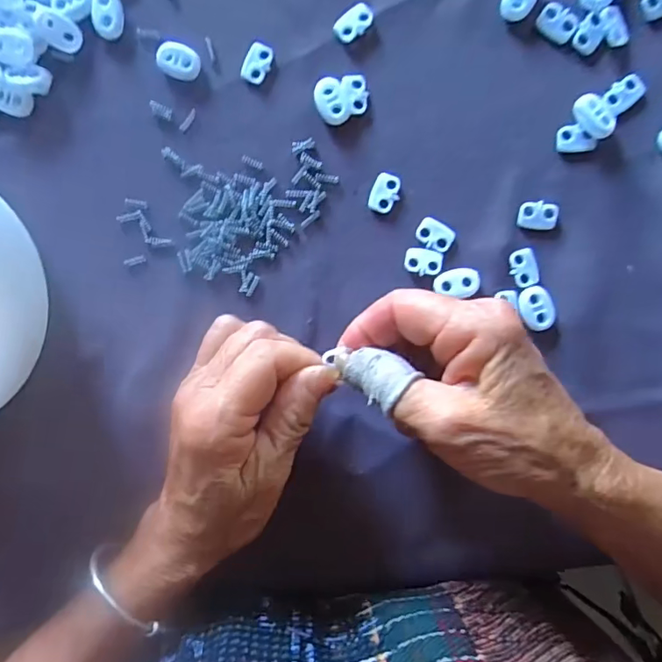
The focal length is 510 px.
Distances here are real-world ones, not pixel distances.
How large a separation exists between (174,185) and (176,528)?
0.571ft

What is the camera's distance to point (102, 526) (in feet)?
0.920

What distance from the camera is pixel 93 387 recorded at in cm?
28.2

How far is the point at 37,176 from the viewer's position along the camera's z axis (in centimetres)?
27.8

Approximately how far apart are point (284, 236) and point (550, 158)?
139 millimetres

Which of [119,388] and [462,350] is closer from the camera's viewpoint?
[462,350]

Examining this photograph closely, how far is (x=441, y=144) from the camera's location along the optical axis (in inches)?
10.67

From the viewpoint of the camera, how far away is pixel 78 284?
279 mm

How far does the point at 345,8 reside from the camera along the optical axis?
0.269 m

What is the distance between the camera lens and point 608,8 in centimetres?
26.1

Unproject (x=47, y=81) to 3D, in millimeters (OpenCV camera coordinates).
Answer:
(-148, -129, 274)

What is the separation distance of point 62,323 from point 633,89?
0.315 metres

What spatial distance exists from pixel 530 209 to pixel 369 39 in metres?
0.117

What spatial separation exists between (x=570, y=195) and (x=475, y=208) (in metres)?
0.047

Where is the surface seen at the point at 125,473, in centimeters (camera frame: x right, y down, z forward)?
(-11.5, 8.0, 27.9)

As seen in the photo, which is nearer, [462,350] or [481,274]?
[462,350]

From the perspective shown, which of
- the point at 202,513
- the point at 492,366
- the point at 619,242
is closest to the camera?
the point at 492,366

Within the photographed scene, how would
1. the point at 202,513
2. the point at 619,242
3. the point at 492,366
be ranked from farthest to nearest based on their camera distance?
the point at 619,242 > the point at 202,513 > the point at 492,366

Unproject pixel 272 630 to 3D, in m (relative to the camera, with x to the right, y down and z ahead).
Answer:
(-0.029, 0.146, 0.239)

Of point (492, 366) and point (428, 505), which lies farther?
point (428, 505)

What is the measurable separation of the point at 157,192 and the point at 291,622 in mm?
234

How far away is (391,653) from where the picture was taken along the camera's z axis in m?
0.224

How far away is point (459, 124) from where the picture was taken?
270 mm
